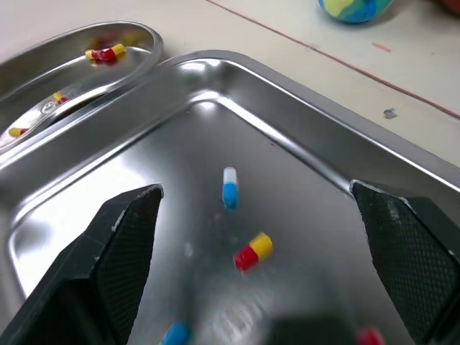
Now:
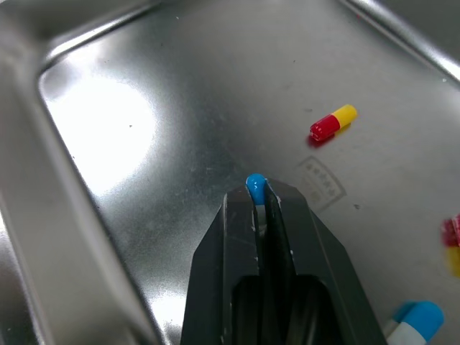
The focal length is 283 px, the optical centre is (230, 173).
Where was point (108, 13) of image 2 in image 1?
[69, 171]
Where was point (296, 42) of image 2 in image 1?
[224, 178]
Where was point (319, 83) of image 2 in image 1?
[243, 215]
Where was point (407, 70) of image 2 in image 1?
[316, 193]
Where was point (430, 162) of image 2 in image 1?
[340, 284]
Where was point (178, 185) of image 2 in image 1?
hidden
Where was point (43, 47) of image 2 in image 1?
[14, 210]
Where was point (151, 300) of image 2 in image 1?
out of view
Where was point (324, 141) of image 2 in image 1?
[247, 275]
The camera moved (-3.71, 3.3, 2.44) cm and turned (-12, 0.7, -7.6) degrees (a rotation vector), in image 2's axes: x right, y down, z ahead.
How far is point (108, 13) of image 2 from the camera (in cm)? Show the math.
Match in image 1: (69, 171)
Lens distortion: small
Without the rotation = (69, 171) rotated by (12, -0.7, 7.6) degrees = (65, 88)
Disparity in y = 88 - 13 = 75 px
Pixels from centre = 88 - 173 = -85 px
Depth = (focal length × move down - pixels from centre × move ahead) / disparity = (283 × 3.3 - (-85) × 2.44) / 75 = (933.9 - (-207.4)) / 75 = 1141.3 / 75 = 15.2 cm
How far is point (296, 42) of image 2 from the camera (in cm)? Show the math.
Match in image 1: (224, 178)
Lens distortion: small
Without the rotation = (224, 178) rotated by (12, -0.7, 7.6) degrees = (224, 117)
Disparity in y = 117 - 42 = 75 px
Pixels from centre = 117 - 173 = -56 px
Depth = (focal length × move down - pixels from centre × move ahead) / disparity = (283 × 3.3 - (-56) × 2.44) / 75 = (933.9 - (-136.64)) / 75 = 1070.54 / 75 = 14.3 cm
